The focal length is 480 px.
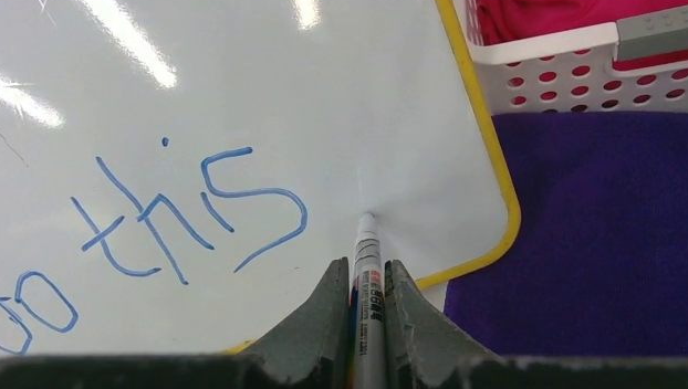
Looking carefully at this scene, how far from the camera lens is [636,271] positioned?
206 mm

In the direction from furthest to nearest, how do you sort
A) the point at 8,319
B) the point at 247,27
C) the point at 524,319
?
the point at 8,319
the point at 524,319
the point at 247,27

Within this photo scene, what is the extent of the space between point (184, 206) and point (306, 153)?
0.064m

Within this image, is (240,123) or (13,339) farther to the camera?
(13,339)

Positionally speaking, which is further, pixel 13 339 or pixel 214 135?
pixel 13 339

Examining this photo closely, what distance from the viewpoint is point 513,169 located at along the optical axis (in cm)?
24.4

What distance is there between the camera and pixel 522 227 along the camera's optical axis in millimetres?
234

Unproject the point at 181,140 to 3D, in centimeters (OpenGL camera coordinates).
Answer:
(-7.0, 2.3, -21.4)

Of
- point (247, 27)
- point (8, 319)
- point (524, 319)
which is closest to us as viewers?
point (247, 27)

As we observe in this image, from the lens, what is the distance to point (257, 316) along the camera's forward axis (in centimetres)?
24.7

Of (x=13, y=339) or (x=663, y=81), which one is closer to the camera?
(x=663, y=81)

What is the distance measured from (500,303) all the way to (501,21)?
0.150 meters

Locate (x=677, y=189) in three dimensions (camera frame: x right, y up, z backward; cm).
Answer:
(15.6, 0.2, -21.3)

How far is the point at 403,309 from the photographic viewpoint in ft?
0.325

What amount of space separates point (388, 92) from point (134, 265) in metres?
0.150

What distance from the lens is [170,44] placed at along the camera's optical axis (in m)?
0.198

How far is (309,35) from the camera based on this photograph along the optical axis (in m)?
0.194

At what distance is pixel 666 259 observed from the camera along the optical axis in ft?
0.667

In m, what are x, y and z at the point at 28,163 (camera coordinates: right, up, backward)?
(-0.141, 0.014, -0.222)

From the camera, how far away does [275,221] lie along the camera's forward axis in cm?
22.7

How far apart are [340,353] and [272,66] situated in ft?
0.453

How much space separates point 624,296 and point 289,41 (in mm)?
182

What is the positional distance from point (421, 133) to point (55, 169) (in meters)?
0.164
